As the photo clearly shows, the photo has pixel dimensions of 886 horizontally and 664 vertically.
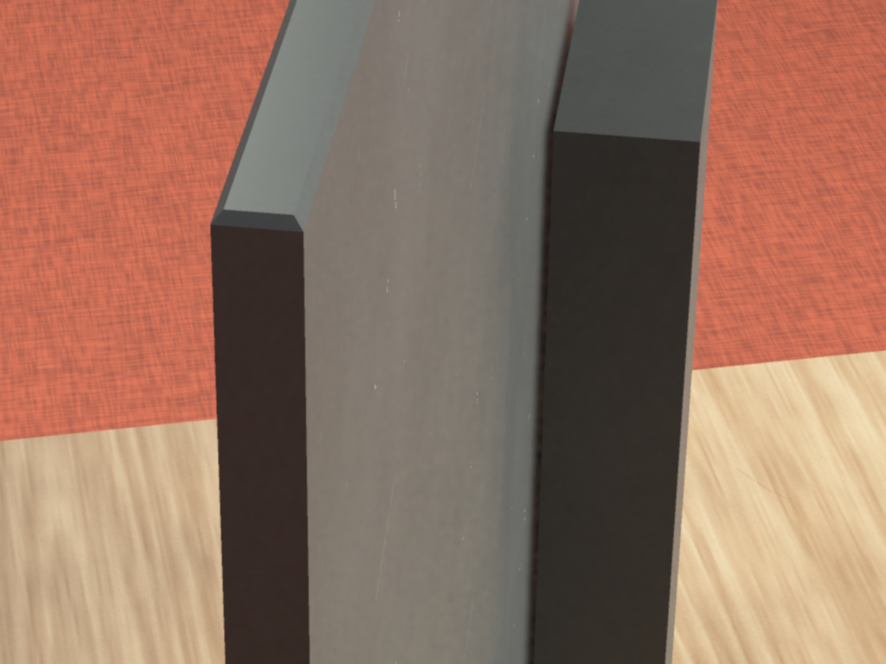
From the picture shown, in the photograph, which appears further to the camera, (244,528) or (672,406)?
(672,406)

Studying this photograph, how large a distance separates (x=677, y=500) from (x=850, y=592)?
30.8cm

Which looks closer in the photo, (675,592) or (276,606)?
(276,606)

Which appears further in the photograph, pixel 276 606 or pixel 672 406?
pixel 672 406

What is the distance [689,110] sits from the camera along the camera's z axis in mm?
545

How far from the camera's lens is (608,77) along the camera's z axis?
55.4 centimetres

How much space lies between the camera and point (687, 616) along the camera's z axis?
0.87m

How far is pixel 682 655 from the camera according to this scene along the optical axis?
859 mm

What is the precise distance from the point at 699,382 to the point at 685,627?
0.12 m

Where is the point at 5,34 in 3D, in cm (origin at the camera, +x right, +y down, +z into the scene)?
(-33.4, -22.8, 242.0)

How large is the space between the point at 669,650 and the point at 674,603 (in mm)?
16

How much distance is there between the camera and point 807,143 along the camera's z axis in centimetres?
229.8

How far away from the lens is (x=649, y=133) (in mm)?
538

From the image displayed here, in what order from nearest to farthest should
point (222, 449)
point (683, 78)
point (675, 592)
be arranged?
point (222, 449)
point (683, 78)
point (675, 592)

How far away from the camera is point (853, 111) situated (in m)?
2.34

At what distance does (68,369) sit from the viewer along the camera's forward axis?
6.724ft

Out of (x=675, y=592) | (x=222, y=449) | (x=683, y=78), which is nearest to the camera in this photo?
(x=222, y=449)

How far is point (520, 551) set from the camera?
56.4cm

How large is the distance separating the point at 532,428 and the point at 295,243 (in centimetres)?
30.5

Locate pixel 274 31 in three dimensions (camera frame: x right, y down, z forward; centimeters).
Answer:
(-12.9, -23.1, 242.8)

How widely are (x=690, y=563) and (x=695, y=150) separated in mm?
369

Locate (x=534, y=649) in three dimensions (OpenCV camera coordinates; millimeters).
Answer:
(18, 63, 627)

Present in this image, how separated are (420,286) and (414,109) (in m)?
0.03
